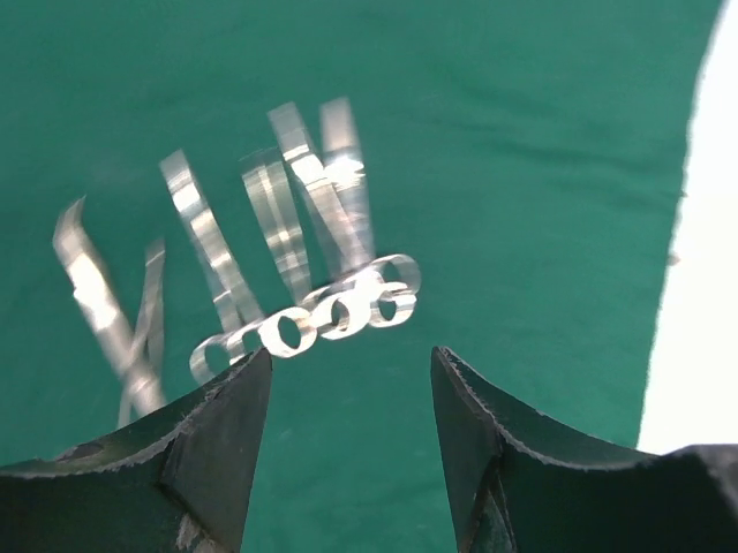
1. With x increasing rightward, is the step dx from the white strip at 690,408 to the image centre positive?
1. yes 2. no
2. no
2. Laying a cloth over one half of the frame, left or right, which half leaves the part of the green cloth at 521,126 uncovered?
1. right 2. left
2. left
